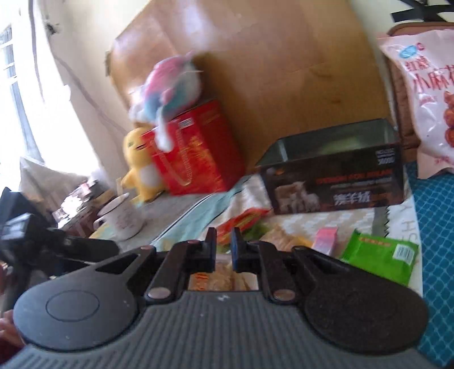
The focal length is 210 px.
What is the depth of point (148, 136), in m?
0.522
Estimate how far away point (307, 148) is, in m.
0.352
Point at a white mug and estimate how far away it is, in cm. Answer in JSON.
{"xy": [119, 213], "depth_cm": 44.0}
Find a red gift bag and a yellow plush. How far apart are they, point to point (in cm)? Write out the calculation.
Red gift bag: at (204, 162), depth ≈ 45.8 cm
Yellow plush: at (144, 177), depth ≈ 59.1 cm
Gap across the image ≈ 19.1 cm
Depth gap = 59.1 - 45.8 = 13.3 cm
Distance = √(gap across the image² + depth gap²) = √(19.1² + 13.3²) = 23.3 cm
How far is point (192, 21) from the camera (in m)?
0.380
